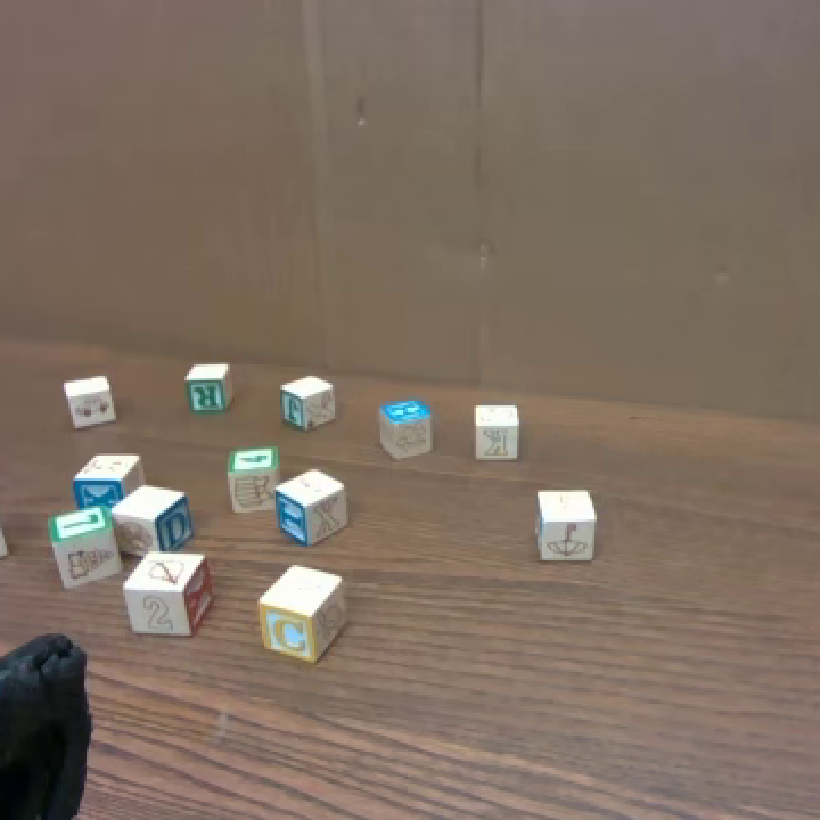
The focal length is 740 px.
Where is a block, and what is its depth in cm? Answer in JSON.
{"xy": [301, 604], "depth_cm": 34.1}
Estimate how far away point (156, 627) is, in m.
0.36
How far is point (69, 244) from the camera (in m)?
0.73
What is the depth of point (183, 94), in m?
0.63
